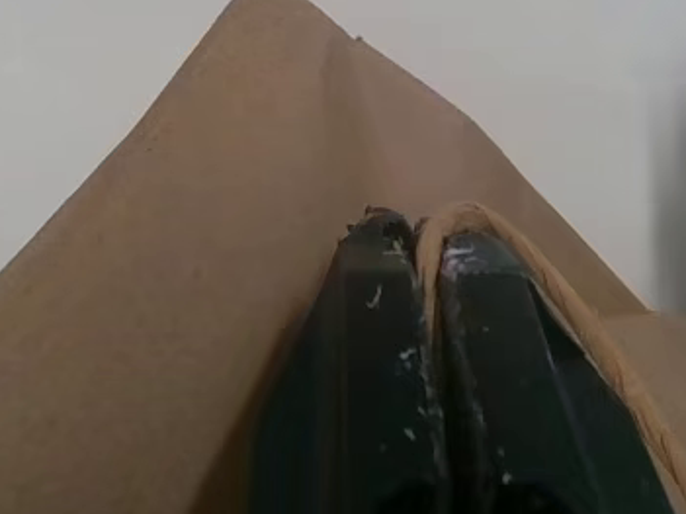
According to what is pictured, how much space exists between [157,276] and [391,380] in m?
0.039

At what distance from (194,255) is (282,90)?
37 millimetres

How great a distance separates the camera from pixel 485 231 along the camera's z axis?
86 mm

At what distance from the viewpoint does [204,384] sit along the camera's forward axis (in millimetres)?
84

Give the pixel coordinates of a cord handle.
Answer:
(585, 339)

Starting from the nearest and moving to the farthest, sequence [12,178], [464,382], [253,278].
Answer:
[464,382]
[253,278]
[12,178]

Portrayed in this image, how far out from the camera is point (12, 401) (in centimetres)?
8.0

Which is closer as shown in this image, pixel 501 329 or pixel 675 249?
pixel 501 329

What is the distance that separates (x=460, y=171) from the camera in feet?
0.414

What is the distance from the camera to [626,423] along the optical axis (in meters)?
0.064

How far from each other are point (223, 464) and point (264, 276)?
0.024 m

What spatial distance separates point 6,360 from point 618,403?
0.062 m

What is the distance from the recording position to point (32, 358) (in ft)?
0.273

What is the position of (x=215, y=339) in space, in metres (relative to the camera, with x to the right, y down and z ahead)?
(-0.014, 0.009, 0.088)

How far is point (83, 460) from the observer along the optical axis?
7.7 cm

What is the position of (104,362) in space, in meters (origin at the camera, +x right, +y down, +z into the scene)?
(-0.025, 0.011, 0.083)

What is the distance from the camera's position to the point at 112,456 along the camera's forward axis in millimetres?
77
